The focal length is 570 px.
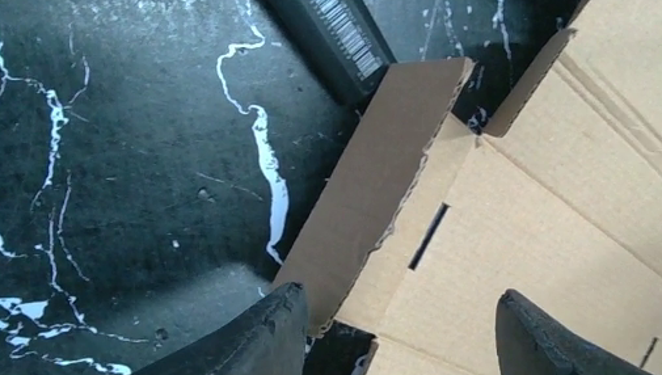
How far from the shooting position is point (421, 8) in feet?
0.687

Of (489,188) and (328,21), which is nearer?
(328,21)

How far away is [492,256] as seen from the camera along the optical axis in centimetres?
24.2

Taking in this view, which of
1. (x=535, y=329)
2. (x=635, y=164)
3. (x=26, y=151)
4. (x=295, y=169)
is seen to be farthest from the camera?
(x=635, y=164)

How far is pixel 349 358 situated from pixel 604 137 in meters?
0.149

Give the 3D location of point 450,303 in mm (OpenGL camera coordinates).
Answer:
(51, -50, -237)

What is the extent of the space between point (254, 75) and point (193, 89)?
0.020m

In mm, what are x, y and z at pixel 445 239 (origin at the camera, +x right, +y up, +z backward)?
(47, -21, -231)

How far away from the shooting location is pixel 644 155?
0.253 metres

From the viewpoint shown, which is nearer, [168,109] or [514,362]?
[514,362]

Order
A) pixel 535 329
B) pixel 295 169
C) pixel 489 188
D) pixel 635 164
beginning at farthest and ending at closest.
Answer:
pixel 635 164 → pixel 489 188 → pixel 295 169 → pixel 535 329

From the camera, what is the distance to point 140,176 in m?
0.185

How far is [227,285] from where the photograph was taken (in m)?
0.201

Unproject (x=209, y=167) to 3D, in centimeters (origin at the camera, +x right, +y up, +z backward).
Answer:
(-3.9, 0.6, -19.2)

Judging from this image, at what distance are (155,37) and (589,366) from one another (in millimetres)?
152

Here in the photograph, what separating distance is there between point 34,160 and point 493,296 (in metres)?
0.181

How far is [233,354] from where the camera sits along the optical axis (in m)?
0.096

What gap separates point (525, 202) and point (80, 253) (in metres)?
0.173

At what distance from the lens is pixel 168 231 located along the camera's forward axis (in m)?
0.191

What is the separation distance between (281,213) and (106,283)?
0.195 feet

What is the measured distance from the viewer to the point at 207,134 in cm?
19.0

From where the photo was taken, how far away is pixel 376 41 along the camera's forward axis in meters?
0.192

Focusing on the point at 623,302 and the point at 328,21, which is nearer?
the point at 328,21
